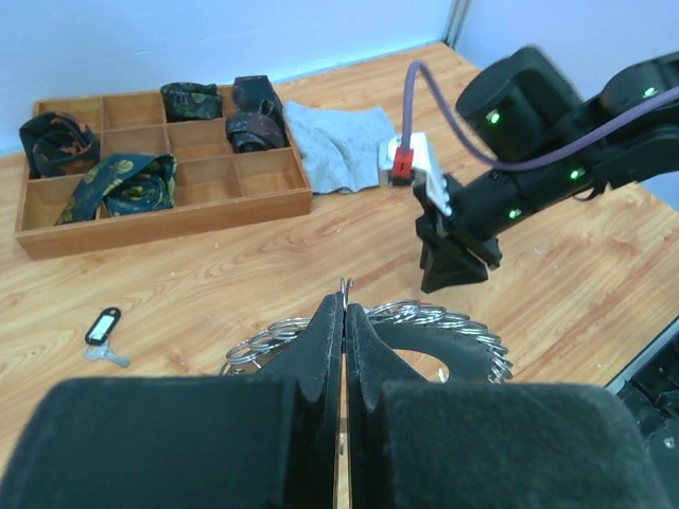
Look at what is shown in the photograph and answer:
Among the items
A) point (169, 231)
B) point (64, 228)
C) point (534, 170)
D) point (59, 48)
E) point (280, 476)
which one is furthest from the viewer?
point (59, 48)

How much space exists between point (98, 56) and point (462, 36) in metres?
0.765

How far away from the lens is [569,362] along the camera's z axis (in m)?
0.498

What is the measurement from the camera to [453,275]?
1.408 ft

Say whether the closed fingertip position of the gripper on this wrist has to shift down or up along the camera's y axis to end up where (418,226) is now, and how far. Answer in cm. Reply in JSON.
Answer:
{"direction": "up", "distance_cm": 4.8}

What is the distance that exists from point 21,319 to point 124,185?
19.0 cm

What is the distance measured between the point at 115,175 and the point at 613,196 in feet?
2.478

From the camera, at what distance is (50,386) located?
0.414m

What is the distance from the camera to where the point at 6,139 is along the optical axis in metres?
0.602

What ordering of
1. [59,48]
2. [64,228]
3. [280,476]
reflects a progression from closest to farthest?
[280,476] → [64,228] → [59,48]

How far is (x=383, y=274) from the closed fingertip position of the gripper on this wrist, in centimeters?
39.7

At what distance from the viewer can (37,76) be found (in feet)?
1.874

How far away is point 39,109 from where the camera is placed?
1.928 feet

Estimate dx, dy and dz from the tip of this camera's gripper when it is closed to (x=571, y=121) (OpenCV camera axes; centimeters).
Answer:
(16.7, -12.0, 15.4)

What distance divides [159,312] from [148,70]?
41.0 centimetres

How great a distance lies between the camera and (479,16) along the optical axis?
905 mm

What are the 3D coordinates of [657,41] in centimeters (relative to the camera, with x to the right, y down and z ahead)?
(51.1, -35.6, 67.3)

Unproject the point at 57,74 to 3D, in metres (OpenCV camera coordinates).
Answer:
(-0.411, -0.262, 0.583)

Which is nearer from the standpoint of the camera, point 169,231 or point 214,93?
point 169,231

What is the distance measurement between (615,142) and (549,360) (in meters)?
0.292

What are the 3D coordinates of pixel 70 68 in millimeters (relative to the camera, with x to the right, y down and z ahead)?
(-394, -272, 585)

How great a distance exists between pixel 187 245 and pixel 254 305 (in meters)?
0.127

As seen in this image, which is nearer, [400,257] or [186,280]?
[186,280]

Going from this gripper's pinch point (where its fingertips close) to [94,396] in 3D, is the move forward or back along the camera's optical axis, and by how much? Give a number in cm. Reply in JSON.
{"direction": "back", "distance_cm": 11.6}

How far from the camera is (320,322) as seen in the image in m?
0.116

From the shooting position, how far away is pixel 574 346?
51.2cm

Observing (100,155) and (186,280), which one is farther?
(100,155)
